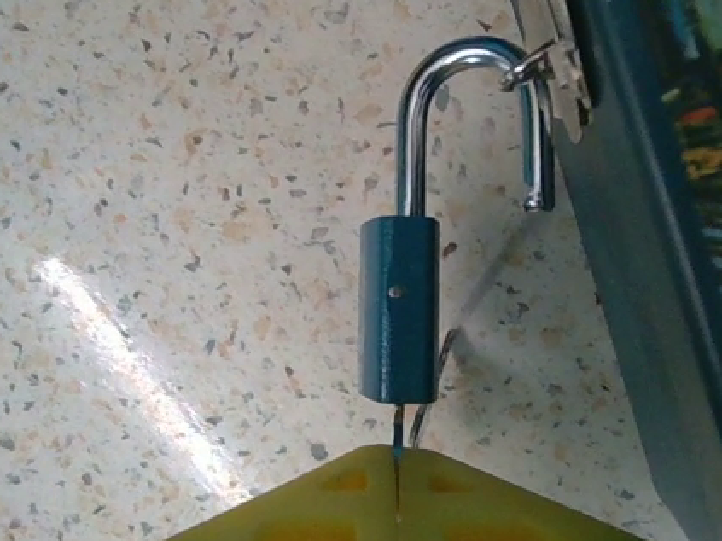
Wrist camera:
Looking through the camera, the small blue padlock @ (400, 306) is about 8.9 cm away.
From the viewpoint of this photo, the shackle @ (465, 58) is 8.6 cm away.
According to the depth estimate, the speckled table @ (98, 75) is 14.2 cm from the camera.
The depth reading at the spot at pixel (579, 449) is 12.6 cm.
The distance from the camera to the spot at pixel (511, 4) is 12.5 cm.
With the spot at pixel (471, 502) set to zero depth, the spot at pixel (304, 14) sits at 5.7 cm.
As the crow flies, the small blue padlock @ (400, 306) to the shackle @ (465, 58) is 3.4 cm.
